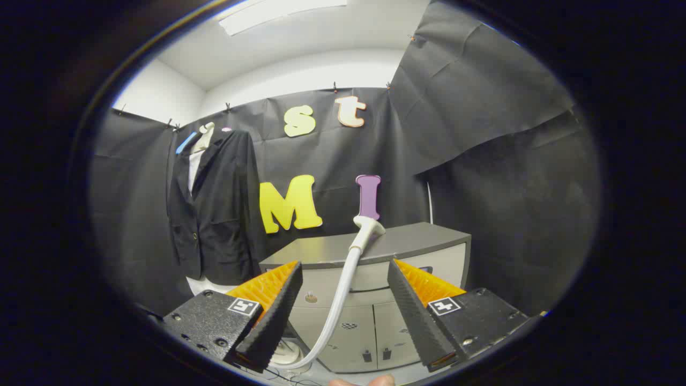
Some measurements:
(1) Tell me the distance between the camera and the spot at pixel <361, 276>. Give it in cm. No need to be exact. Answer in JSON.
Solution: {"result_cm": 36}
(2) Tell me the distance between the camera and the spot at pixel <365, 211>. Give it in cm. No need to be exact. Answer in JSON.
Solution: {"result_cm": 98}
(3) Tell me the distance between the camera and the spot at pixel <338, 274>. Give it in cm. No need to be exact. Answer in JSON.
Solution: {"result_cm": 36}
(4) Tell me the distance between the camera and the spot at pixel <394, 187>. Give it in cm. No need to be exact. Answer in JSON.
Solution: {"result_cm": 96}
(5) Tell me the distance between the camera and the spot at pixel <208, 238>. Give it in cm. No need to be exact. Answer in JSON.
Solution: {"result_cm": 39}
(6) Tell me the distance between the camera and the spot at pixel <374, 99>. Give it in cm. No need to be exact. Answer in JSON.
Solution: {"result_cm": 101}
(7) So how far is the spot at pixel <208, 238> from the spot at pixel <338, 274>? Give it in cm. No need to be exact. Answer in JSON.
Solution: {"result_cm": 42}
(8) Estimate depth: the spot at pixel <462, 220>. Give it in cm. No need to be exact. Answer in JSON.
Solution: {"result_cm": 62}
